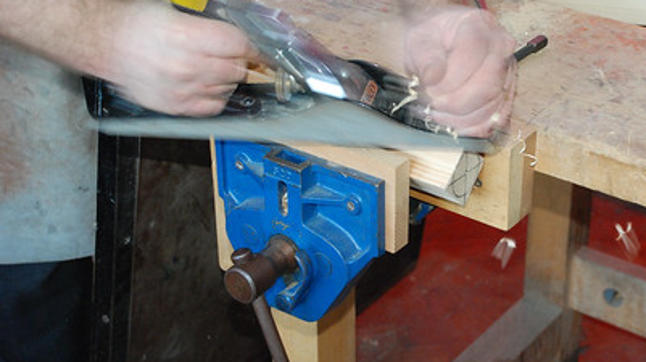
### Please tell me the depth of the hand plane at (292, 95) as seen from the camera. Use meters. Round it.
Approximately 1.34 m

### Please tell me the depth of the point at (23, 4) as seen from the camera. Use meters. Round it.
Approximately 1.35 m

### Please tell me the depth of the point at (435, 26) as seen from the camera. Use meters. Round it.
Approximately 1.36 m

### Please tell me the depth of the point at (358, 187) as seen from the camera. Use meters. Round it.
Approximately 1.32 m

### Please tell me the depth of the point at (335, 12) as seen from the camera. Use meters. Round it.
Approximately 1.49 m

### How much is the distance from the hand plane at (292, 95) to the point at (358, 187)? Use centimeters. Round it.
Approximately 10 cm

